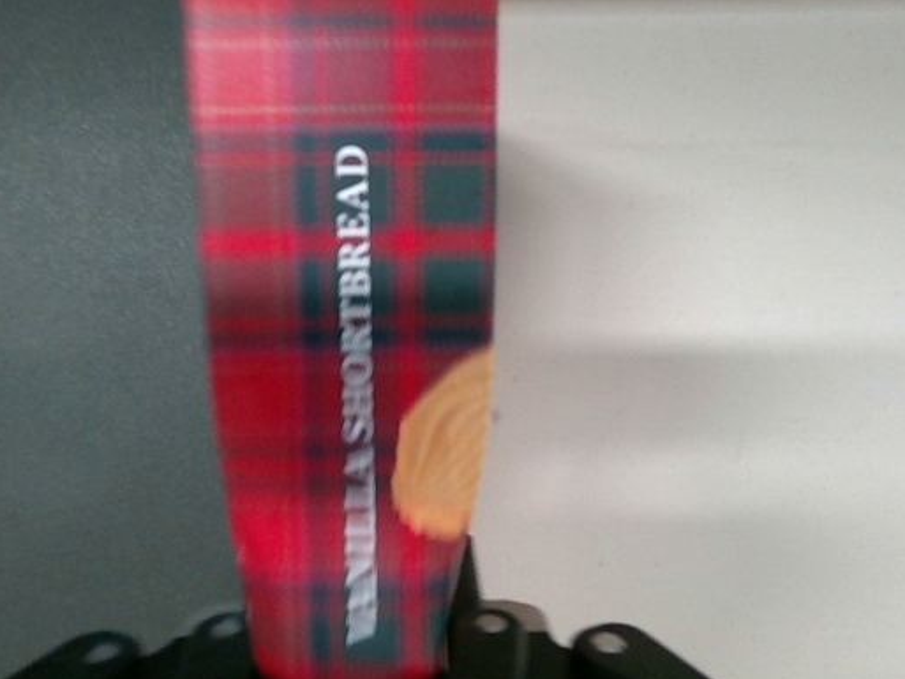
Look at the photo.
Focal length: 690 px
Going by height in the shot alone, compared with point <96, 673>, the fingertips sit higher.
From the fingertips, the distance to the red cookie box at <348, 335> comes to 9 cm.
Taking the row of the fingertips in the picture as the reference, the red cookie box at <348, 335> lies above it.
